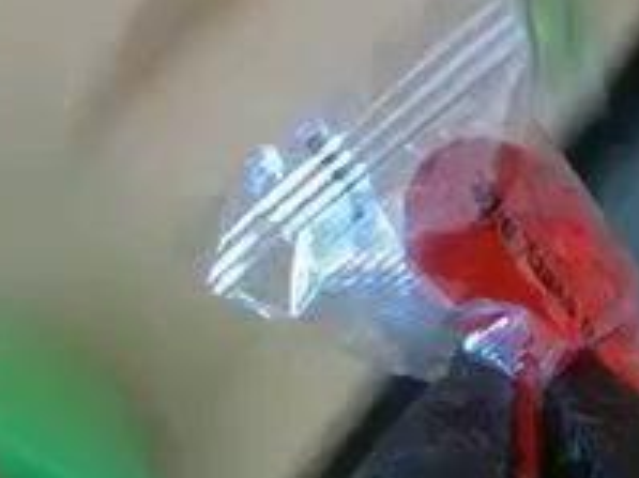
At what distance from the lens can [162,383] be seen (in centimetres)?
34.5

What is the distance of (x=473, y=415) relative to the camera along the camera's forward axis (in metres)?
0.08

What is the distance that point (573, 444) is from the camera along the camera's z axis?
0.08 meters

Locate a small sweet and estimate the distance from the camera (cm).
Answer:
[502, 242], 11.2 cm

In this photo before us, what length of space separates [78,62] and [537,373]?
24.9 centimetres

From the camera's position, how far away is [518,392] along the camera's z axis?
90 millimetres

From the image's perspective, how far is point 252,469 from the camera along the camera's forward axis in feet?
1.17

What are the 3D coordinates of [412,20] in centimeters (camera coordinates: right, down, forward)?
(3.0, -6.9, 32.5)

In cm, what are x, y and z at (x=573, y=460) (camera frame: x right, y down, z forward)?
(2.0, 1.7, 8.0)

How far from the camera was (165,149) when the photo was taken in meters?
0.33

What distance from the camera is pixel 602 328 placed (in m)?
0.11

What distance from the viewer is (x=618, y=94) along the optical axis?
337 mm
